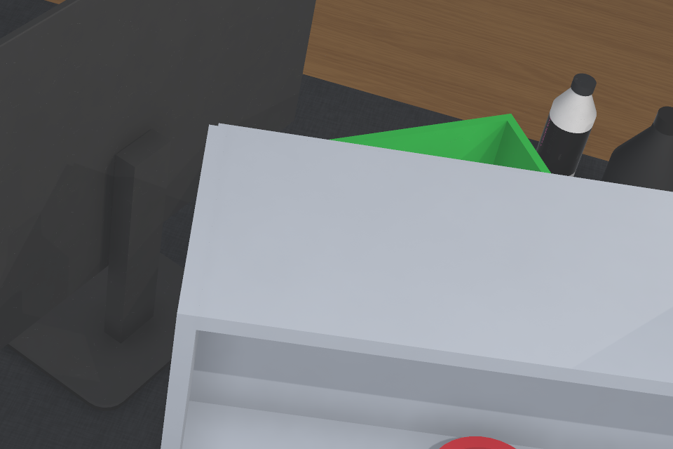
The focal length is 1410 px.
Between the bottle at (x=568, y=127) and the spot at pixel (x=160, y=426), which is nearer the lens? -> The spot at pixel (x=160, y=426).
Of the spot at pixel (x=512, y=367) and the spot at pixel (x=544, y=65), which lies nearer to the camera? -> The spot at pixel (x=512, y=367).
The spot at pixel (x=669, y=31) — depth? In m, please. -> 3.54 meters.
I'd like to know the distance between the spot at pixel (x=411, y=414) and the bottle at (x=568, y=127). In m, please. -> 0.76 meters.
Tell me the distance from the camera to the spot at pixel (x=67, y=363). In m, please. -> 1.54 meters.
How far would I have to move to get from the spot at pixel (x=160, y=426) to the spot at pixel (x=669, y=31) in a straight line? In m, please. -> 2.37 meters.
